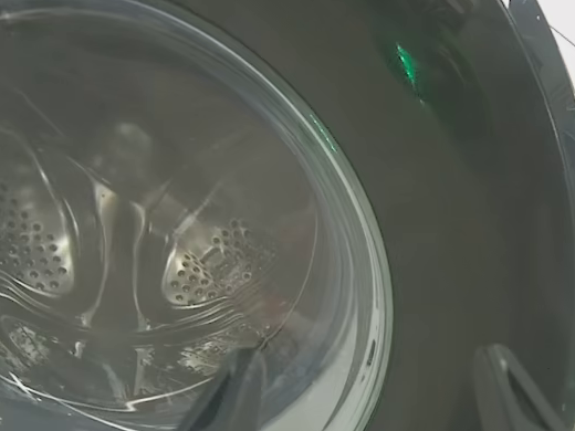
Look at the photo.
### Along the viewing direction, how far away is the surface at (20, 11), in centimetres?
That's 27.6 cm.

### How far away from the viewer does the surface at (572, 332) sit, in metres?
Somewhere near 0.247 m.

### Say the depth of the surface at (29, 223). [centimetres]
35.4 cm.

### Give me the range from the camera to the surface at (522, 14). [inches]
Depth: 8.5 in.

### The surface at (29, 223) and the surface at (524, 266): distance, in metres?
Looks like 0.290 m.

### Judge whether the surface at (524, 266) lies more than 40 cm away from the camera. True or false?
False

